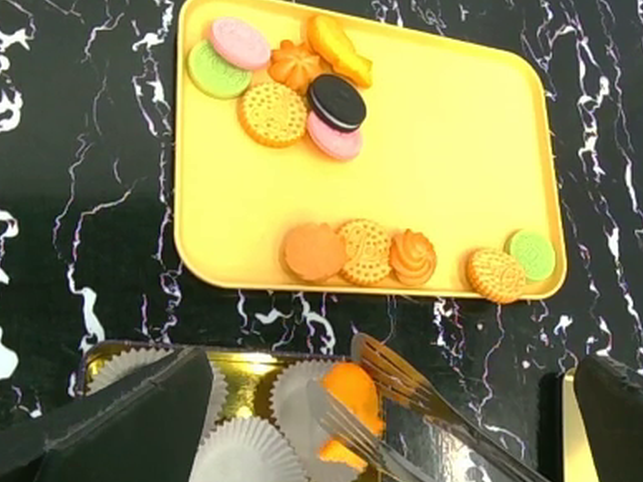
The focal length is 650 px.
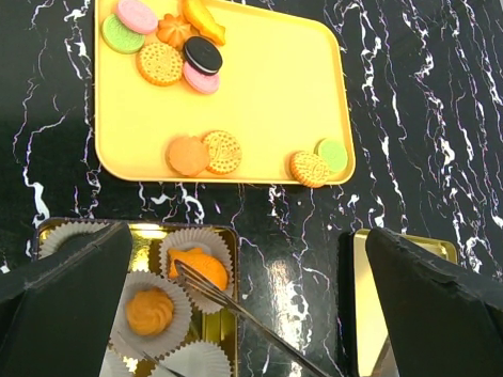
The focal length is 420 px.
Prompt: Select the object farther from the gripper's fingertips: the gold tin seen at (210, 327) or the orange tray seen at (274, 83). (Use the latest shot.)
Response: the orange tray

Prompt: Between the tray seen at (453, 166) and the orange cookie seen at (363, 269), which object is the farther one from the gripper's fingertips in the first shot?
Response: the tray

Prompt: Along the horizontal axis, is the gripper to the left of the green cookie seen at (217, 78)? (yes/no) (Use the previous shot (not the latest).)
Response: no

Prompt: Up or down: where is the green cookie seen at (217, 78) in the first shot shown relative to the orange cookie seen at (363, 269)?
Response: up

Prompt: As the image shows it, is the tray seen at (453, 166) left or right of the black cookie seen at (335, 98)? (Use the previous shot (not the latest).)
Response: right

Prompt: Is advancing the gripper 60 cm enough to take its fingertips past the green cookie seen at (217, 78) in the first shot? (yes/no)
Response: yes

